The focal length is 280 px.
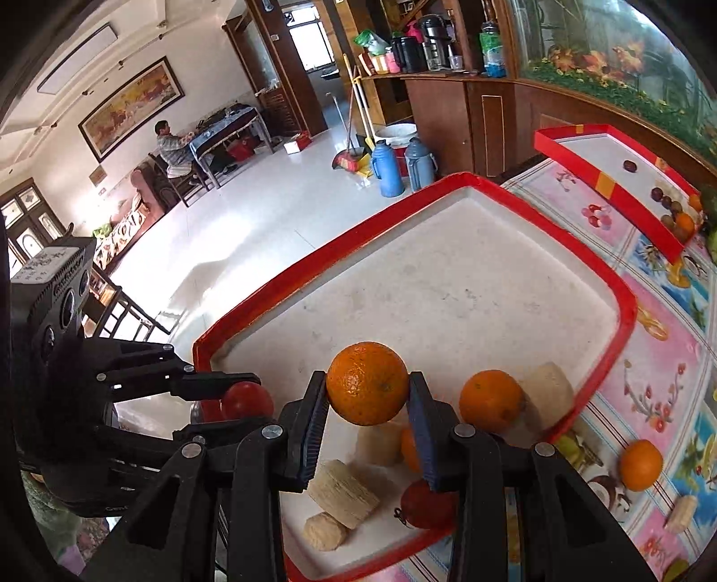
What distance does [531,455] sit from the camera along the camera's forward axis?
2.42 inches

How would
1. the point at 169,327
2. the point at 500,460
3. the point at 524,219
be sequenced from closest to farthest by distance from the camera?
the point at 500,460 < the point at 524,219 < the point at 169,327

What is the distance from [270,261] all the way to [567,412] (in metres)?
1.670

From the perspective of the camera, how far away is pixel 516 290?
187mm

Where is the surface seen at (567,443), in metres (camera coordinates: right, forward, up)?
(0.127, 0.124, -0.086)

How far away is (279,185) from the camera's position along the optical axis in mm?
2275

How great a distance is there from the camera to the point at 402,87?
59.82 inches

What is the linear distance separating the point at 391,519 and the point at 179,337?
1.777m

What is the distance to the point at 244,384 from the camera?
14.6 centimetres

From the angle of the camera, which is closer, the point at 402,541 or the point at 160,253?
the point at 402,541

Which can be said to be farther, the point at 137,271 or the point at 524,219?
the point at 137,271

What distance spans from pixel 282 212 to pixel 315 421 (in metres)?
2.083

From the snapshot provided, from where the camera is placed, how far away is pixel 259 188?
7.820ft

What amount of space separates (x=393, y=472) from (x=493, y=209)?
0.238 meters

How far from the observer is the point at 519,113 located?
92.9 cm

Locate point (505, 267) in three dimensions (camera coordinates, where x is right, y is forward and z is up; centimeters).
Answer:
(11.2, 20.0, 3.3)

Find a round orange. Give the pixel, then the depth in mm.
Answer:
(368, 383), 101 mm

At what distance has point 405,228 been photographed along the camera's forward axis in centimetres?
24.1

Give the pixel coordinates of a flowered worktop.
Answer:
[650, 394]
